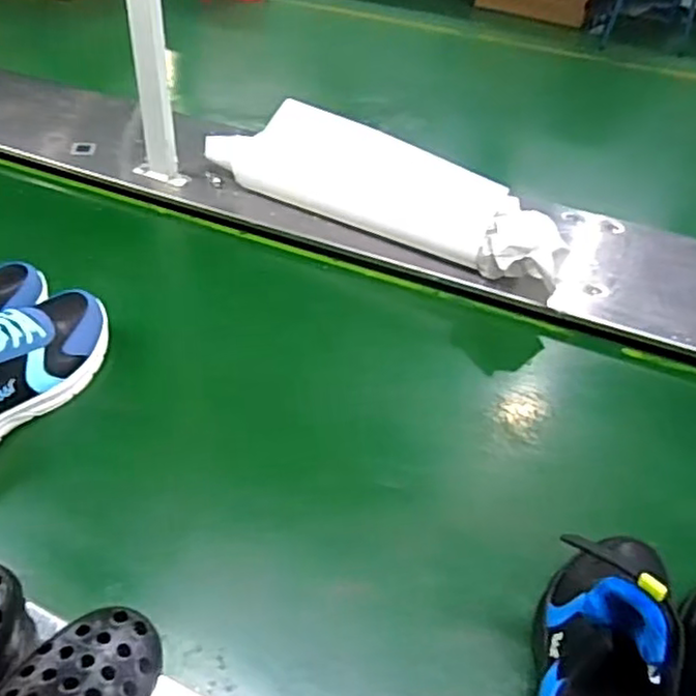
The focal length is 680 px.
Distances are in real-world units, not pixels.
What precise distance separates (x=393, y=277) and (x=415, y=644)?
46.9 cm

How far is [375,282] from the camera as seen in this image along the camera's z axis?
2.967 feet

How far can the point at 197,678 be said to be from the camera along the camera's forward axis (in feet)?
1.712

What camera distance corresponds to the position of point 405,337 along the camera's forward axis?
2.802 feet

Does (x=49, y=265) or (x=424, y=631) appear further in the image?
(x=49, y=265)

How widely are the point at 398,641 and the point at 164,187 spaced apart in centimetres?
73.6

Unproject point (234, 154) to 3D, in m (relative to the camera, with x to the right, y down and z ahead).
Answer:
(-0.169, -0.285, 0.992)

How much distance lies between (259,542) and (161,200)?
1.935ft

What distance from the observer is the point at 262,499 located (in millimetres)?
668

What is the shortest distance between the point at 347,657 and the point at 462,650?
94mm

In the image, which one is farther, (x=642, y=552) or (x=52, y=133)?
(x=52, y=133)

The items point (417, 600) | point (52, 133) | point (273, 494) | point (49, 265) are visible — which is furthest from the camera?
point (52, 133)

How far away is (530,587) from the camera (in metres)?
0.597

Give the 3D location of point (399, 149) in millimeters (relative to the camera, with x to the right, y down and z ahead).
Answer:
(72, -292, 1013)

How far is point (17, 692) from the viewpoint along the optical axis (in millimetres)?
360

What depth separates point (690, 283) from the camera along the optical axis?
3.049 feet

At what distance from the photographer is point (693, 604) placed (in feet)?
1.916

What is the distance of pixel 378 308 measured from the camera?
0.886 meters

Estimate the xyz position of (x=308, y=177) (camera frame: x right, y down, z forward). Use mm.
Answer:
(-60, -247, 984)

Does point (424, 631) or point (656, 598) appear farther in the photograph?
point (424, 631)

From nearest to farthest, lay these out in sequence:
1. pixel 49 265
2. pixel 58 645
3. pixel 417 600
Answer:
pixel 58 645, pixel 417 600, pixel 49 265

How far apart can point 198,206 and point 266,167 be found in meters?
0.117

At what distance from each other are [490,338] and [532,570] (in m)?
0.329
